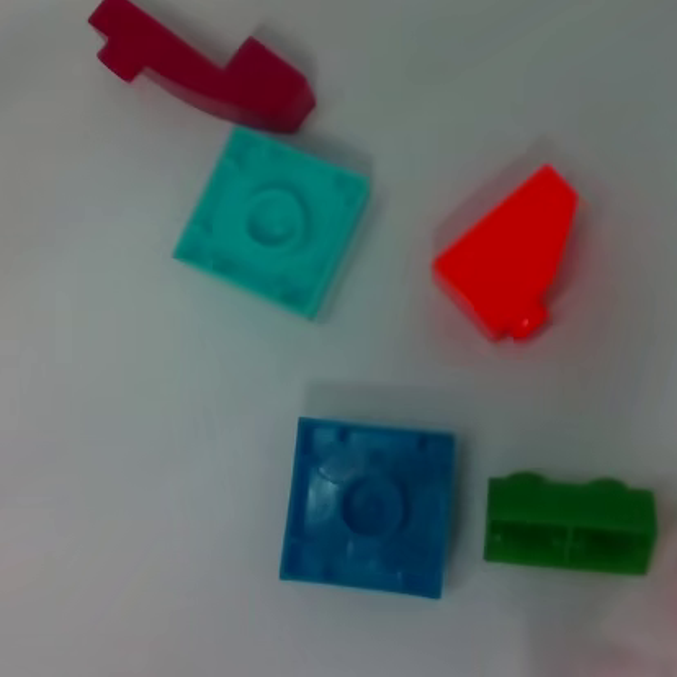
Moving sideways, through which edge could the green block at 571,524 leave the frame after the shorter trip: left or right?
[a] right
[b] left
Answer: [a]
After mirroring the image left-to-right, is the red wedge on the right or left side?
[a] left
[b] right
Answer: [a]
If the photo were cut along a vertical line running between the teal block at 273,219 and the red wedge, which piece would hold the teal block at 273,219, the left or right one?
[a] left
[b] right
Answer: [a]
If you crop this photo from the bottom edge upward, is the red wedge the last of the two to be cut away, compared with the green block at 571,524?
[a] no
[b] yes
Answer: [b]
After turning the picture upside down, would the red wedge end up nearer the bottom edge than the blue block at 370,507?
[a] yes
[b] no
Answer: [a]
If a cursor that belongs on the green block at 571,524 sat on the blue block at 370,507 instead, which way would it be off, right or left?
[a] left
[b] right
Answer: [a]
